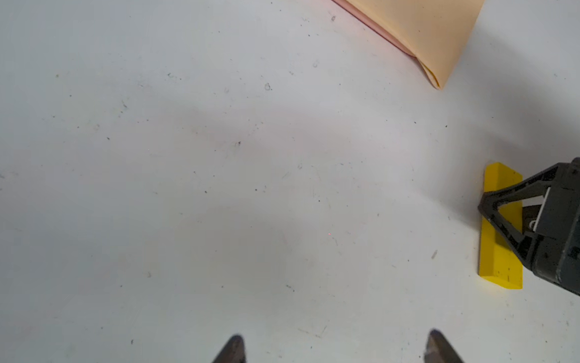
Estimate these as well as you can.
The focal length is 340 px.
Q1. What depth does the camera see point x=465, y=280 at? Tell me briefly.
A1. Approximately 244 mm.

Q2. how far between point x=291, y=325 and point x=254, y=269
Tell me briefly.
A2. About 38 mm.

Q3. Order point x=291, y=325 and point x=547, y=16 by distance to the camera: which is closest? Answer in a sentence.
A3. That's point x=291, y=325.

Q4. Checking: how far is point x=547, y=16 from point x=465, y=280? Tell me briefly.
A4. About 354 mm, straight-line.

